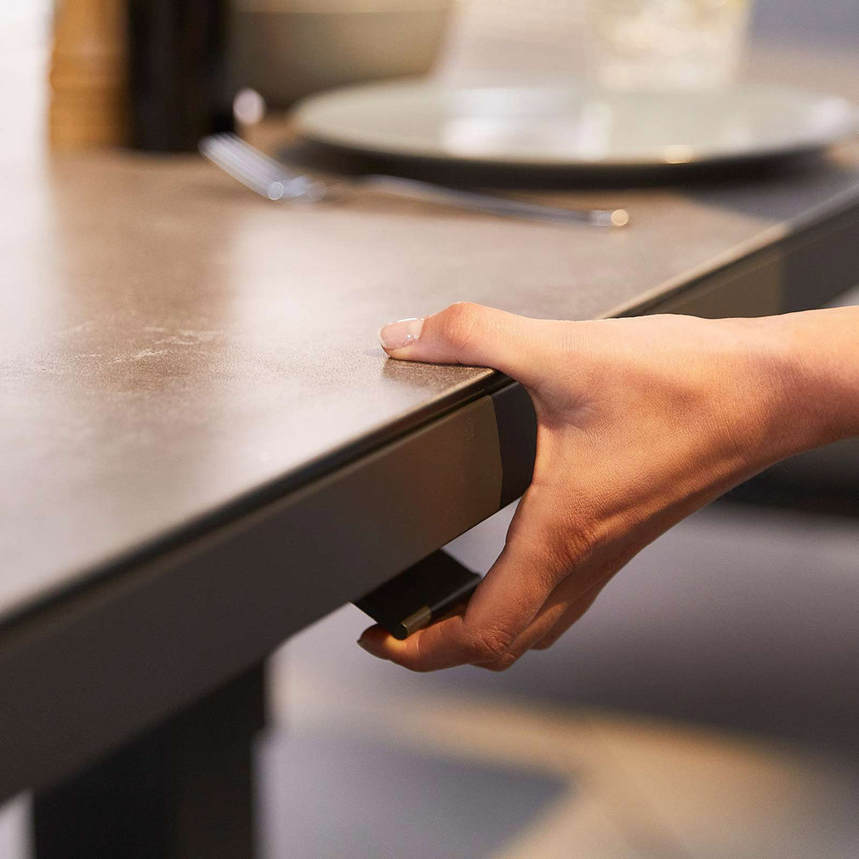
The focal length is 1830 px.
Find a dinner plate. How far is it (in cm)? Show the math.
Position in the image: (575, 122)
Endpoints: (295, 118), (854, 127)
Apparent span = √((854 − 295)² + (127 − 118)²) = 559 px
True span ≈ 27.0 cm
Depth = focal length × true span ÷ apparent span = 1830 × 27.0 ÷ 559 = 88.4 cm
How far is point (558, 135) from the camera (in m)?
0.887
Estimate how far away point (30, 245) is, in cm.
65.9
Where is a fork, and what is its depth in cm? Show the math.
Position in the image: (399, 185)
Endpoints: (199, 148), (625, 224)
Apparent span = √((625 − 199)² + (224 − 148)²) = 433 px
True span ≈ 18.0 cm
Depth = focal length × true span ÷ apparent span = 1830 × 18.0 ÷ 433 = 76.1 cm
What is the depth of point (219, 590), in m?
0.446
